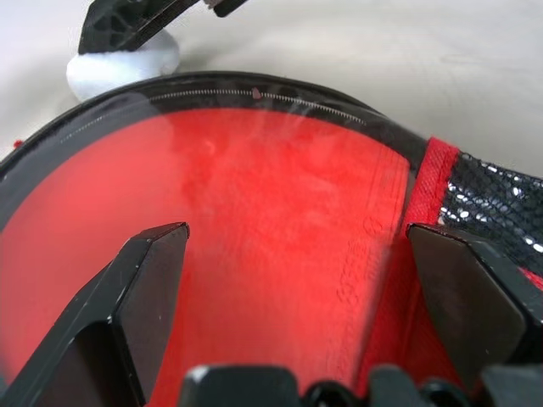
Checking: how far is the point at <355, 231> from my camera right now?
about 11.2 cm
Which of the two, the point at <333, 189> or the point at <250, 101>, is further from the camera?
the point at <250, 101>
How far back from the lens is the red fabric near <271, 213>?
about 12.0 cm
